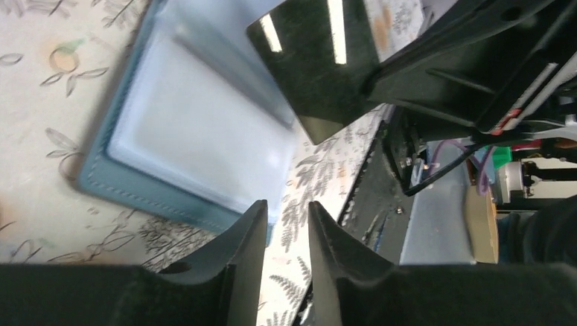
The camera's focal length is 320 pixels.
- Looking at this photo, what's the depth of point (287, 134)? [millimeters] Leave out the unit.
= 188
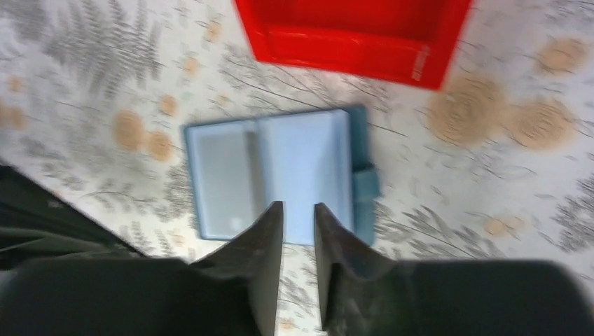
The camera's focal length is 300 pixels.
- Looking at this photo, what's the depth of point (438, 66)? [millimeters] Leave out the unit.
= 153
